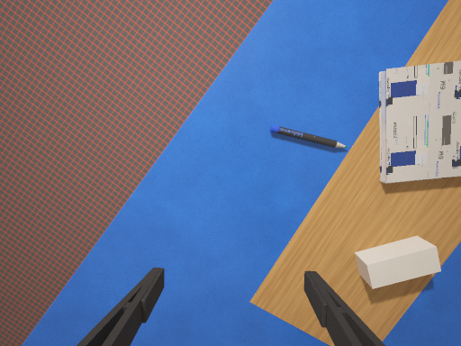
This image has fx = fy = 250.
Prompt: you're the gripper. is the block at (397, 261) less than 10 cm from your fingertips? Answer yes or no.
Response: no

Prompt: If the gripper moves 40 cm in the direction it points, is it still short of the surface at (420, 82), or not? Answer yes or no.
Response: no

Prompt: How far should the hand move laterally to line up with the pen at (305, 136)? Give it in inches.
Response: Measured sideways from the fingers, the position of the pen at (305, 136) is 3.6 in right.

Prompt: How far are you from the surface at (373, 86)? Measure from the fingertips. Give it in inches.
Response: From the fingertips, the distance to the surface at (373, 86) comes to 12.3 in.

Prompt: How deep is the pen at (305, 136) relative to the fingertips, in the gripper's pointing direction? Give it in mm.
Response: Moving straight along its axis, the tool tip reaches the level of the pen at (305, 136) after 209 mm.

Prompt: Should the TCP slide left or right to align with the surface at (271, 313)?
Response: For alignment with the surface at (271, 313), the direction of travel is right.

